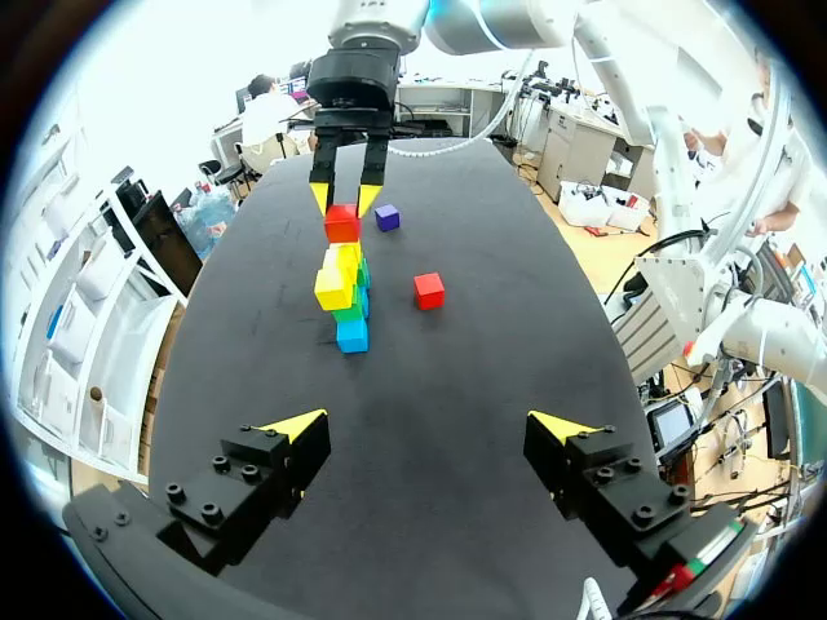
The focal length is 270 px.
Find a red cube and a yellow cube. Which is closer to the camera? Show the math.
Red cube: at (429, 287), depth ~ 32.6 cm
Yellow cube: at (334, 293), depth ~ 25.2 cm
Comparison: 25.2 < 32.6
Answer: yellow cube
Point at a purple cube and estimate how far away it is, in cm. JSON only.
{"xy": [385, 213], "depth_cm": 41.3}
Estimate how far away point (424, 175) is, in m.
0.551
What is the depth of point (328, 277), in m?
0.258
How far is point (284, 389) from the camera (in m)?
0.282
